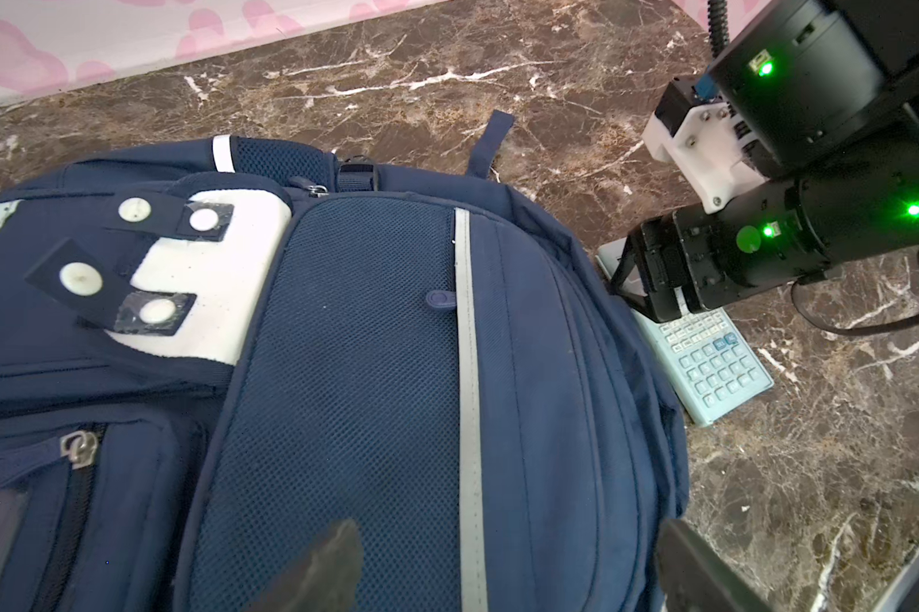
Which direction, right or left, gets the calculator at 713,368 over to the bag at 449,399?
left

The calculator at 713,368 is the goal; which way does the bag at 449,399 move relative to the camera: farther or closer?
farther

